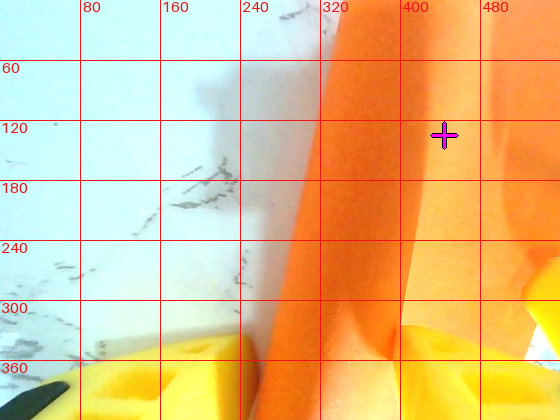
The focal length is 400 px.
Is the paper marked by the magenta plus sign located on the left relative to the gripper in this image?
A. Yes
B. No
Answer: B.
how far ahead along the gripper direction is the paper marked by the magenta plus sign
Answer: 18 millimetres
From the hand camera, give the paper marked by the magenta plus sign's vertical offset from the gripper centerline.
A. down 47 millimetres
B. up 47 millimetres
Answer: B.
